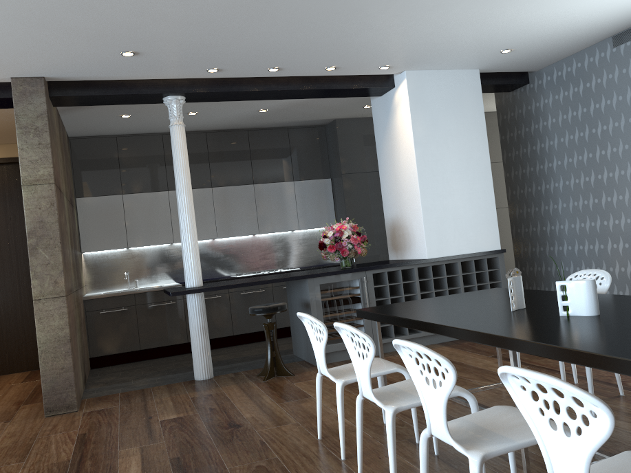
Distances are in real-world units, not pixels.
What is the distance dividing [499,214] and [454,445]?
773 cm

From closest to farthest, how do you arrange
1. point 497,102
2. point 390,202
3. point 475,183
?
point 475,183 < point 390,202 < point 497,102

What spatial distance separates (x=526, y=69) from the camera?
7.10 m

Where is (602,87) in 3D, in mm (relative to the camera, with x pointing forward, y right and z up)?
(6330, 3008, 1562)

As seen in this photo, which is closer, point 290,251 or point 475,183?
point 475,183

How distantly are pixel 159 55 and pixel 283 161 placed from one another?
3794 mm

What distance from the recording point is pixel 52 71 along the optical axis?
535 centimetres

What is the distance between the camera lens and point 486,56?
21.0ft

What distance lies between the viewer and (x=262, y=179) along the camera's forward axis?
28.9 ft

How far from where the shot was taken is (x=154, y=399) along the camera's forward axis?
5.55m

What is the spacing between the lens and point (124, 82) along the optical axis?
597 centimetres

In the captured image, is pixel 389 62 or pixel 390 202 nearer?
pixel 389 62

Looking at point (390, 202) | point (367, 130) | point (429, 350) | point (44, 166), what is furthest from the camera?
point (367, 130)

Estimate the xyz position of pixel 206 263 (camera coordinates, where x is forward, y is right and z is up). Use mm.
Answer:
(8867, -1583, -392)

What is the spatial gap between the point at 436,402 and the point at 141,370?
217 inches

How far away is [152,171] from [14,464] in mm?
4861

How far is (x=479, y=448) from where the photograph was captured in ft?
7.21

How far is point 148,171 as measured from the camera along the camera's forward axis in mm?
8322

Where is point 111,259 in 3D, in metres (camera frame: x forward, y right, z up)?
(8.48, -2.82, -0.32)

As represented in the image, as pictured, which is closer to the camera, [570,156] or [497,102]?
[570,156]

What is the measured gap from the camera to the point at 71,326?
5.60m

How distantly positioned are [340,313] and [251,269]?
3047 millimetres

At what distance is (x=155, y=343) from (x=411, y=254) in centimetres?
348
